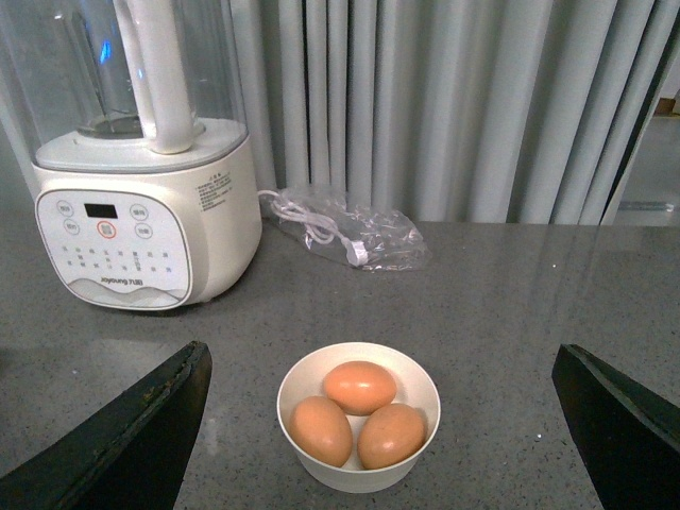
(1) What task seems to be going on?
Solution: The gripper seems to be about to handle the eggs or the container they are in.
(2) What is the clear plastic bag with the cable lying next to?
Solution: The white kitchen appliance
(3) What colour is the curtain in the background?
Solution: The curtain is light grey.
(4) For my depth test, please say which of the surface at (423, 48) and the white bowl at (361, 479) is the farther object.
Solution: The surface at (423, 48)
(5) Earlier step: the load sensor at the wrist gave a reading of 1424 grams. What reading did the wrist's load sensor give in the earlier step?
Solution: The load sensor gave a reading of 1424 grams.
